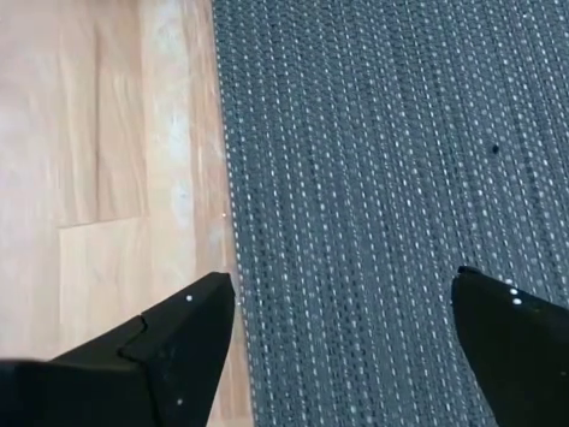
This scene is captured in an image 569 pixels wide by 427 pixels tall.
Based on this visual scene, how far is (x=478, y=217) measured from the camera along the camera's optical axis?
0.18 metres

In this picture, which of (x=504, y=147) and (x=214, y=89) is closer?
(x=504, y=147)

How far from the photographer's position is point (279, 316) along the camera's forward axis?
0.18 meters

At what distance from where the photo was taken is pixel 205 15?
0.22 meters

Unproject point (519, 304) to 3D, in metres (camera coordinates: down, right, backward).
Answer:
(0.019, 0.048, -0.077)

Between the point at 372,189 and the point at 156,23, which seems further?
the point at 156,23

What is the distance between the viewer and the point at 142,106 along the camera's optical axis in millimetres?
212

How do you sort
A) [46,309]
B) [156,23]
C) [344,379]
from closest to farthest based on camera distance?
[344,379], [46,309], [156,23]

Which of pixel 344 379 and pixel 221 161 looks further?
pixel 221 161

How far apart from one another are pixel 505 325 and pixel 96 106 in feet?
0.71

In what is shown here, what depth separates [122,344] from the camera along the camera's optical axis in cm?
6.4

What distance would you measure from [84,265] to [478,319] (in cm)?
18.0

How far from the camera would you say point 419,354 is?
0.567ft

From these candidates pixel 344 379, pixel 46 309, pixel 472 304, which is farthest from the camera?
pixel 46 309

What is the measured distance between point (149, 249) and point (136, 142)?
2.26 inches

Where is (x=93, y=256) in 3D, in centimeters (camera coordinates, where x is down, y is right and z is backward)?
(2.2, -9.4, -19.7)

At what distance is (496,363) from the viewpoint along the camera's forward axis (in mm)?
81

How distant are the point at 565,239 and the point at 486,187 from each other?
4.4 cm

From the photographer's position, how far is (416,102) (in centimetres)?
19.8

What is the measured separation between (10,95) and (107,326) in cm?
14.0

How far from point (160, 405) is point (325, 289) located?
0.12 meters

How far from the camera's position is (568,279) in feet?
0.57

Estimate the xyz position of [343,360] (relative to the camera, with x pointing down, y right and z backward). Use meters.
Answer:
(0.067, 0.027, -0.175)
